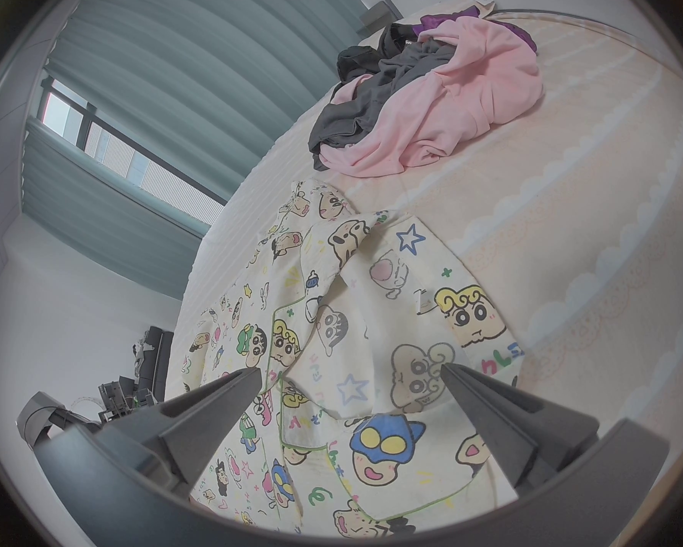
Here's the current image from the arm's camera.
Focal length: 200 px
1. What distance is there between the spot at 298,169 and the spot at 287,98 in cm?
Best guess: 108.5 cm.
2. How far is the spot at 502,348 from me, looking through this camera in cm?
8.8 cm, roughly.
3. Say which is nearer to the lens: the spot at 511,252 or the spot at 298,169.
The spot at 511,252, it seems.
4. Estimate the distance between the camera and the spot at 287,98. I need it in cm.
About 100.9 cm from the camera.
5. quick q: the spot at 357,207 under 10 cm from the cam?
No
6. Between the spot at 330,210 and the spot at 511,252, what's the distance in cm?
18.1 cm
7. Which is the more faraway one, the spot at 191,188 or the spot at 330,210?
The spot at 191,188 is farther.
